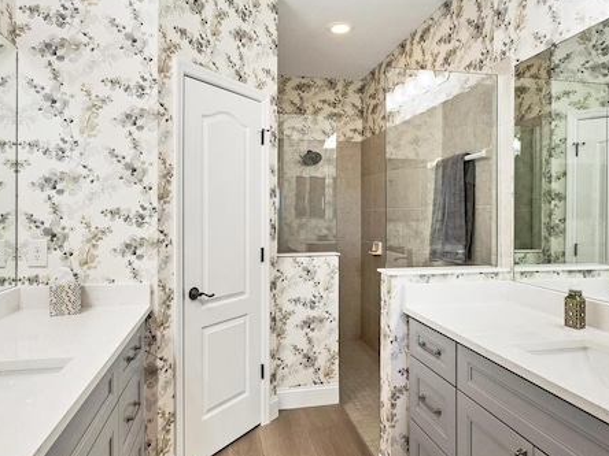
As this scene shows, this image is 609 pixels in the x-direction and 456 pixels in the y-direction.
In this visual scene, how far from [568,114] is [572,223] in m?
0.46

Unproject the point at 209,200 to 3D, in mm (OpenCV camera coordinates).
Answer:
(-528, -156, 2238)

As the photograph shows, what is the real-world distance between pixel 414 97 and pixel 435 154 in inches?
13.6

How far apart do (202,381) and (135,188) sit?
111 centimetres

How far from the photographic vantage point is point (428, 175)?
2316 millimetres

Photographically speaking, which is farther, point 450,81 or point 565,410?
point 450,81

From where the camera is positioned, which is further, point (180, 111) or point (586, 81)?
point (180, 111)

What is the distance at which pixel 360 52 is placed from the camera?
3634 mm

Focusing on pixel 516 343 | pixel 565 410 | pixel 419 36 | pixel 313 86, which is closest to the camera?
pixel 565 410

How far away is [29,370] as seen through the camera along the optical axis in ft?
3.92

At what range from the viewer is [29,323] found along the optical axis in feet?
5.26

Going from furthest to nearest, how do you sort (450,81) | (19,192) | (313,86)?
(313,86)
(450,81)
(19,192)

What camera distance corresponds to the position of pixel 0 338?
1409 mm

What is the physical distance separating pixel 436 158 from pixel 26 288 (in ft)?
7.10

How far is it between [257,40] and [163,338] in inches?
73.9

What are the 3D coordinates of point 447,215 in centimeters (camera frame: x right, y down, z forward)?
(81, -7, 229)

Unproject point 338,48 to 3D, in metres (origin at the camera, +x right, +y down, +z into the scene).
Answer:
(0.30, -1.60, 3.54)

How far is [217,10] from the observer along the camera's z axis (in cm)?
224

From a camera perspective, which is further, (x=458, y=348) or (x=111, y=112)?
(x=111, y=112)

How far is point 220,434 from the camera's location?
2.35 metres

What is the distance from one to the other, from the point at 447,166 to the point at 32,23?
2182mm

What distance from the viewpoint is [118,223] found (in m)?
1.91

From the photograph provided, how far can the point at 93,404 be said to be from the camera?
1166mm
